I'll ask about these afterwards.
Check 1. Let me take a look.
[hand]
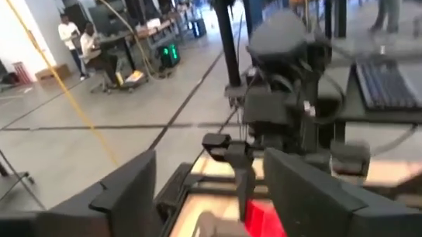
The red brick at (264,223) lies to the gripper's right.
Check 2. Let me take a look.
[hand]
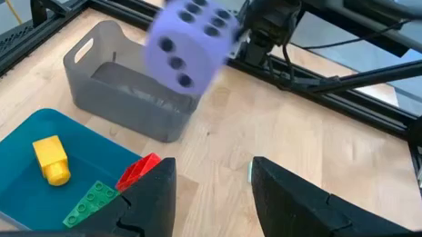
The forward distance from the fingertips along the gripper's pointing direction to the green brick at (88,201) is 194 mm.
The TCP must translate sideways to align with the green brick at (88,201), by 123 mm to the left.
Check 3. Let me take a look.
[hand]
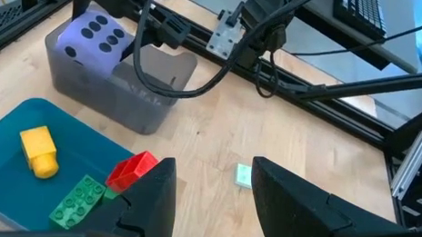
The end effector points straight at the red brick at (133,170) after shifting 64 mm to the left and 102 mm down.
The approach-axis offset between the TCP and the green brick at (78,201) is 184 mm.
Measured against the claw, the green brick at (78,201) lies left.
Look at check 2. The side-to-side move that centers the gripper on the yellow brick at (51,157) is 172 mm to the left.
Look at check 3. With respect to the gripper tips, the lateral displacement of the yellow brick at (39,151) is 180 mm to the left.
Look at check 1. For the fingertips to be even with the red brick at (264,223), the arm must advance 107 mm.
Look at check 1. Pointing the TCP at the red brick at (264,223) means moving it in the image down.
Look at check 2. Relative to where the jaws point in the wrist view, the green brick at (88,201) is 159 mm down.
